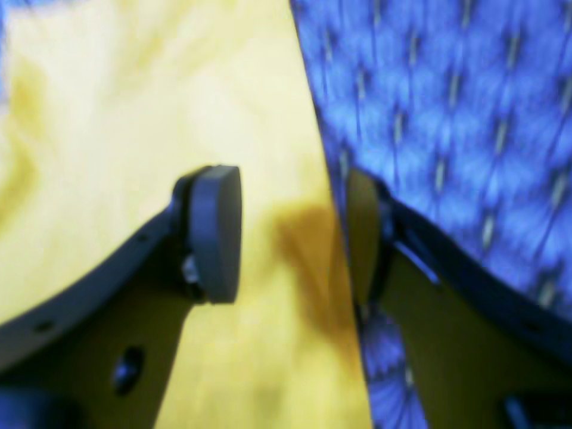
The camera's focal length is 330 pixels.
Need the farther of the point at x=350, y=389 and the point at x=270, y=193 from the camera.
The point at x=270, y=193
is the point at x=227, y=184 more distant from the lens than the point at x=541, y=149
No
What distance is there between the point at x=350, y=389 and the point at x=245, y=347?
4.4 centimeters
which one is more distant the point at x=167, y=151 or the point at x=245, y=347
The point at x=167, y=151
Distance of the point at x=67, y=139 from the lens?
19.2 centimeters
